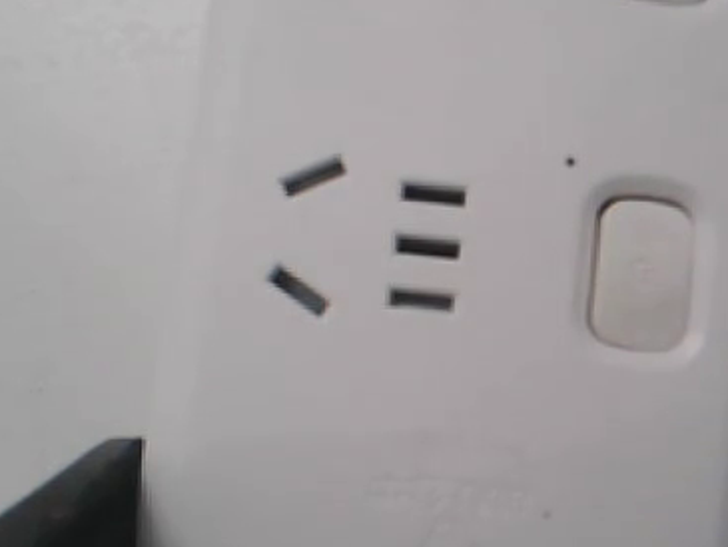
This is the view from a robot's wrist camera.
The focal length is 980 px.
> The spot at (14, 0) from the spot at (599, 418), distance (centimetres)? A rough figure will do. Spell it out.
Eleven centimetres
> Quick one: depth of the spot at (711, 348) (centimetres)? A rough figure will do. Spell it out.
Eleven centimetres
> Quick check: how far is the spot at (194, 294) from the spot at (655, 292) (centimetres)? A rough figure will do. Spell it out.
Five centimetres
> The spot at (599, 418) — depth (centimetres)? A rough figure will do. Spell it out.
Eleven centimetres
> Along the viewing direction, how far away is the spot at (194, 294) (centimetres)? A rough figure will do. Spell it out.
Eleven centimetres
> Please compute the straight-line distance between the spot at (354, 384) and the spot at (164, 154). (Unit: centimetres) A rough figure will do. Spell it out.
Six centimetres
